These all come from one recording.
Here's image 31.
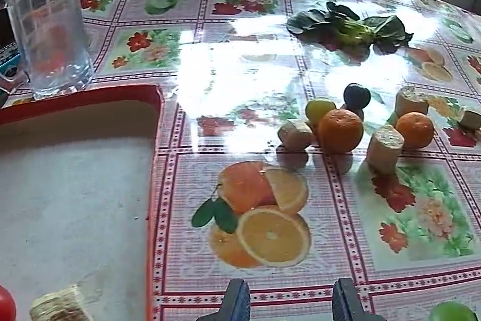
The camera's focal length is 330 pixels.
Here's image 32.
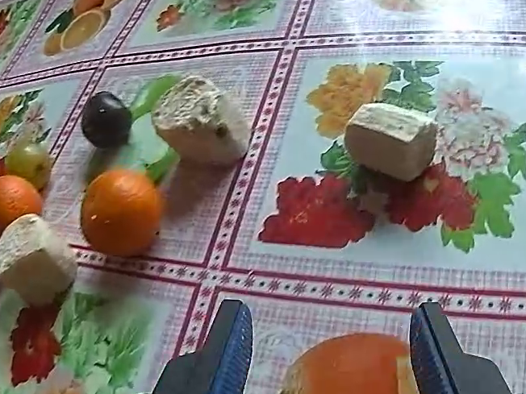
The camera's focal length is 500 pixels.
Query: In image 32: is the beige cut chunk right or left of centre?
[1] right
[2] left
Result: [1] right
